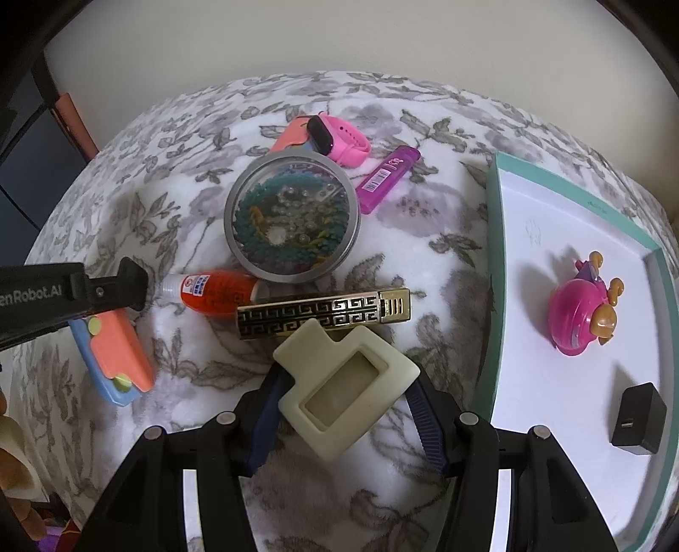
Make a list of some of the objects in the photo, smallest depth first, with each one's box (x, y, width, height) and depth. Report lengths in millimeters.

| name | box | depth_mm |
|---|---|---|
| gold black lighter | [236, 287, 175, 52] | 110 |
| round clear container | [224, 148, 135, 135] | 122 |
| orange glue bottle | [162, 270, 103, 47] | 129 |
| pink wristwatch | [318, 113, 53, 55] | 161 |
| purple rectangular tube | [356, 146, 65, 68] | 162 |

